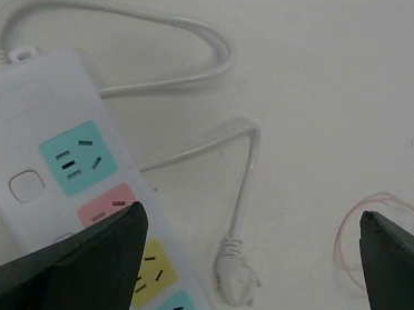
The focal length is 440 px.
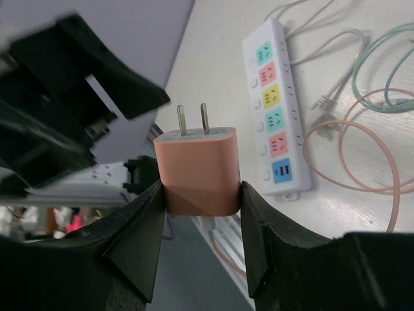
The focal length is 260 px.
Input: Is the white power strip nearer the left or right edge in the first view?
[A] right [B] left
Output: B
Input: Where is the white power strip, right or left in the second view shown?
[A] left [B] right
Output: B
